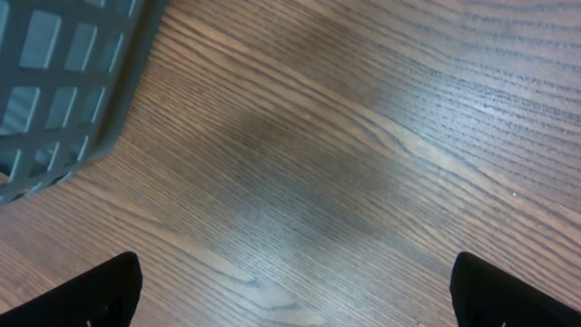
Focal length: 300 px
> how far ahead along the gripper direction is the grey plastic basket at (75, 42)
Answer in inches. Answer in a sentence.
The approach depth from the fingertips to the grey plastic basket is about 4.0 in.
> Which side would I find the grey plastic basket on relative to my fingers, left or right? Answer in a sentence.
Horizontally, the grey plastic basket is offset from the gripper to the left.
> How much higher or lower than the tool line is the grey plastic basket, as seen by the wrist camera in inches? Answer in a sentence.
In the tool frame, the up-or-down offset from the tool line to the grey plastic basket is 2.4 in up.
